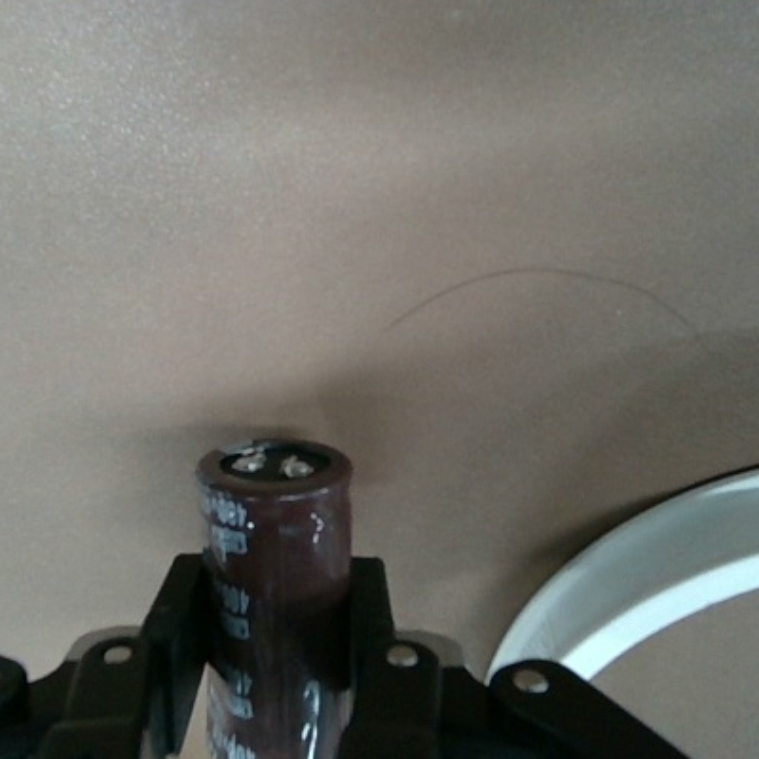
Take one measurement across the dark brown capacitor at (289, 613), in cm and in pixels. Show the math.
Physical size: about 2.4 cm
Edge pixels: (217, 613), (346, 613)
Size in the image = 346 - 217 = 129 px
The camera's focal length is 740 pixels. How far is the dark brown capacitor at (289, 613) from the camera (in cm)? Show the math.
Depth = focal length * physical size / size in the image = 740 * 2.4 / 129 = 13.8 cm
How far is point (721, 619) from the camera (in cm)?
17.2
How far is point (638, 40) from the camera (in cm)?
12.7
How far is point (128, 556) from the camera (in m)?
0.180
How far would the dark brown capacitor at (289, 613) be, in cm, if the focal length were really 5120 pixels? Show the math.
Depth = focal length * physical size / size in the image = 5120 * 2.4 / 129 = 95.3 cm
